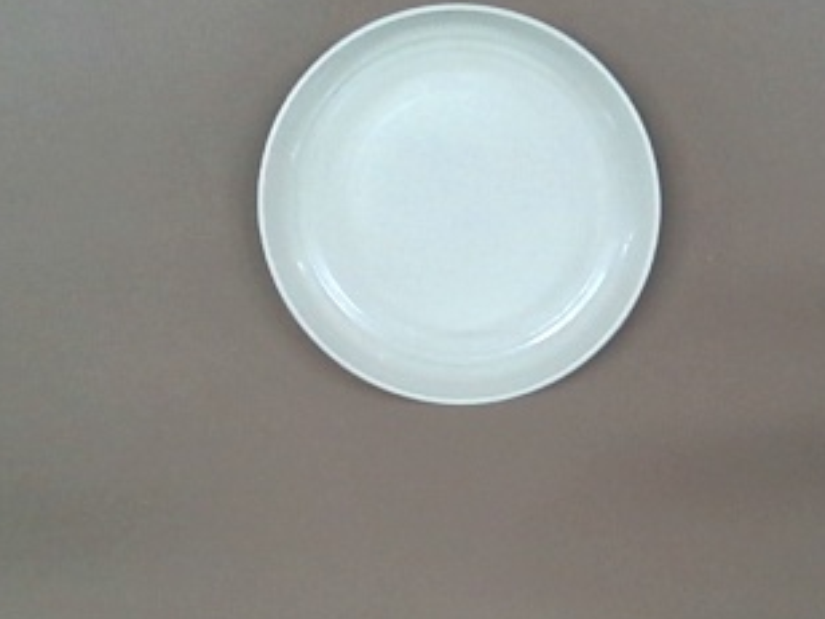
Q1. I'm curious how wide the beige plate at (459,204) is. Use centimeters.
A1. 20.1

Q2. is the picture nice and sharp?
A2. not really, it's a bit soft and grainy.

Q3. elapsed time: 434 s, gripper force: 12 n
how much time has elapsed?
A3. 434 s

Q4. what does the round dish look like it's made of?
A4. it looks like glazed ceramic, or maybe a glossy plastic.

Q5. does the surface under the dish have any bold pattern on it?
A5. no, it's pretty much plain

